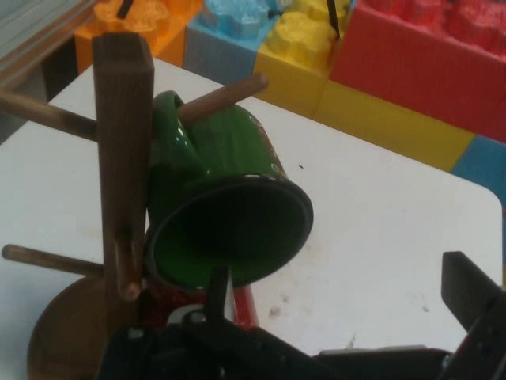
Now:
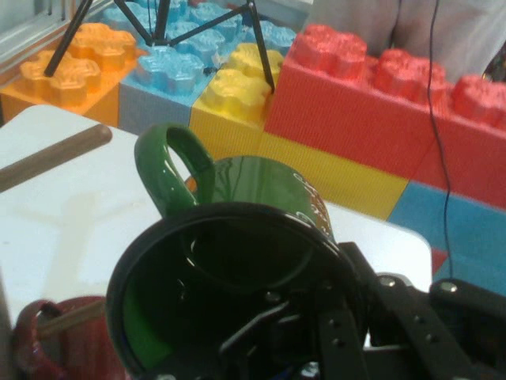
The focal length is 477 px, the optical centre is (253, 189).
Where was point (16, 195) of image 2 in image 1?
hidden
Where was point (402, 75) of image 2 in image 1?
[479, 21]
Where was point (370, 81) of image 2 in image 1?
[445, 27]
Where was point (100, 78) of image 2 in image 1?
[168, 21]
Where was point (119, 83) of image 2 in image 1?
[186, 26]
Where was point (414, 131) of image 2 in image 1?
[487, 82]
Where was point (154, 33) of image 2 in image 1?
out of view
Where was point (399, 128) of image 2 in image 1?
[472, 79]
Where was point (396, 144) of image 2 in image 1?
[466, 95]
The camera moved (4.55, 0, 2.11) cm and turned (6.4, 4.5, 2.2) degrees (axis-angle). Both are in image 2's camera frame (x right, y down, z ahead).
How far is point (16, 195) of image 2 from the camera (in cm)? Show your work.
Same point in image 1: hidden, so can't triangulate
Estimated depth ≈ 55.9 cm
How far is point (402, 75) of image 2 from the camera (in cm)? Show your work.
Same point in image 1: (479, 21)
Lens distortion: small
Corrected for the turn = (479, 21) rotated by (-6.4, -4.5, -2.2) degrees = (423, 76)
Disparity in x = 423 - 402 = 21 px
Pixels from centre = 423 - 253 = 170 px
Depth = (focal length · move right - pixels from centre · move ahead) / disparity = (477 · 4.55 - 170 · 2.11) / 21 = (2170.35 - 358.7) / 21 = 1811.65 / 21 = 86.3 cm
